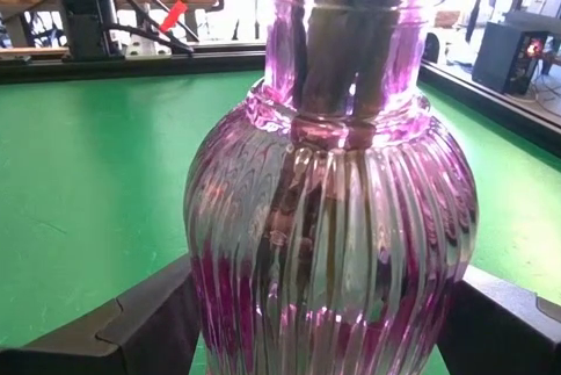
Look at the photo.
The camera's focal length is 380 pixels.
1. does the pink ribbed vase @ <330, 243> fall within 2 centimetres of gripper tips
no
